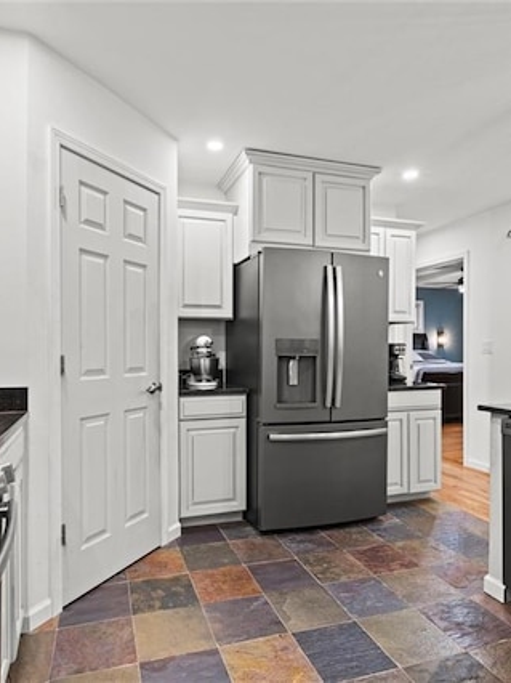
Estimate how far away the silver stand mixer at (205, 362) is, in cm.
332.6
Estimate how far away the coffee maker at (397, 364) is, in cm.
400.8
